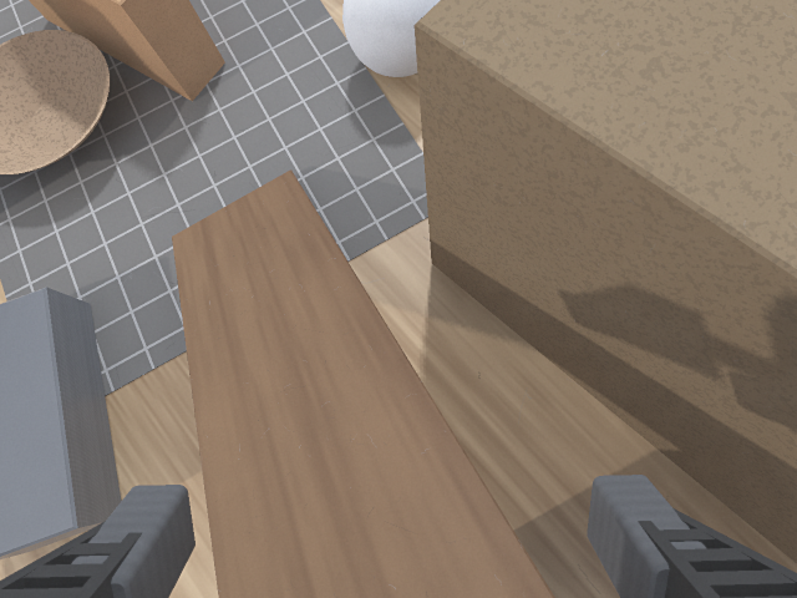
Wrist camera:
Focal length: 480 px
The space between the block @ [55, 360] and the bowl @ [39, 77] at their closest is 7.2cm.
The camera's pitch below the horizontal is 73°.
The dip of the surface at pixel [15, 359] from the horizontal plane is 0°.
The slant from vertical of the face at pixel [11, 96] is 53°.
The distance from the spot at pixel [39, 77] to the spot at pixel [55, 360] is 18.6cm.
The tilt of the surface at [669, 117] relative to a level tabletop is 0°.
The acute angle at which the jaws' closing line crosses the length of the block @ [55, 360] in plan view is 72°.
